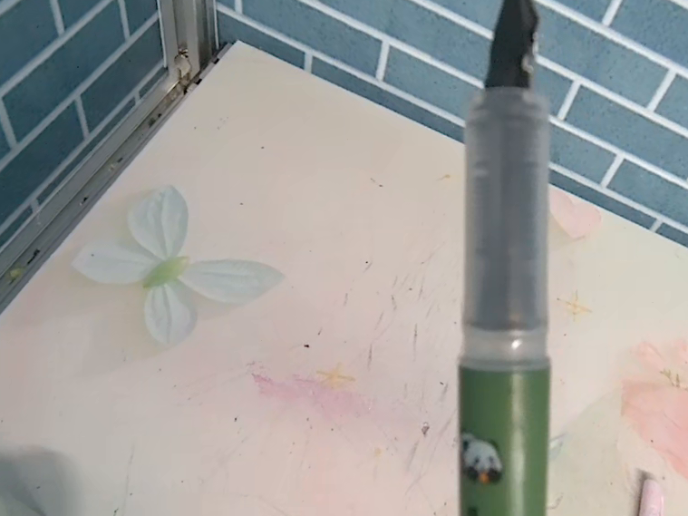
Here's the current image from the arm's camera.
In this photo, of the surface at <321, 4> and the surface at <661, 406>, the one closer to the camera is the surface at <661, 406>.
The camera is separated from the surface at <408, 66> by 54.1 cm.
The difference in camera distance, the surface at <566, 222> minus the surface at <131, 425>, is 13.6 cm.
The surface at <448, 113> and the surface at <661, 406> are 29.9 cm apart.
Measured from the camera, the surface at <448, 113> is 55.2 cm away.
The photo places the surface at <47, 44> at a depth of 46.6 cm.
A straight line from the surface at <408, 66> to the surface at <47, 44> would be 25.0 cm long.
